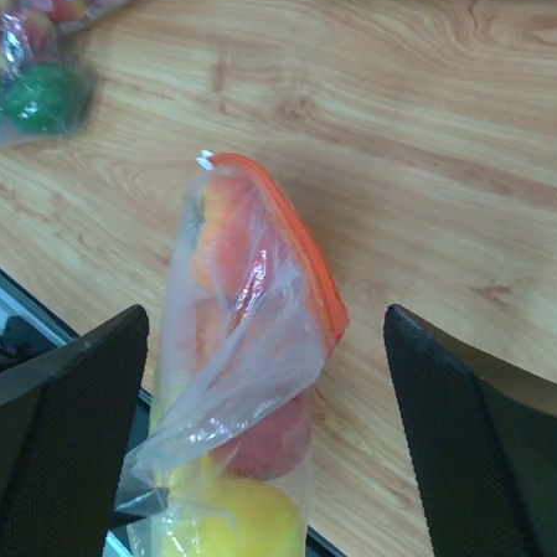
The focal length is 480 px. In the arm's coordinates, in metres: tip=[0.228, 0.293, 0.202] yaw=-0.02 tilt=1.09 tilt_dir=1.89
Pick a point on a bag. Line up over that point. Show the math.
Bag: pixel (4, 82)
Spot straight below the gripper: (425, 320)
Error right in the picture ~ -0.359 m
Error up in the picture ~ 0.222 m
Picture right, in the arm's axes = (cos(yaw), sin(yaw)) = (cos(-0.02), sin(-0.02)) = (1.000, -0.020)
Picture up, in the arm's axes = (-sin(yaw), cos(yaw)) = (0.020, 1.000)
Move = error right * picture right + error up * picture up = -0.359 * (1.000, -0.020) + 0.222 * (0.020, 1.000) = (-0.355, 0.229) m
New position = tip + move = (0.228, 0.293) + (-0.355, 0.229) = (-0.127, 0.522) m
Length of the move = sqrt((-0.355)**2 + 0.229**2) = 0.422 m
Lined up before the move (within 0.02 m)? 0.422 >= 0.02, so no
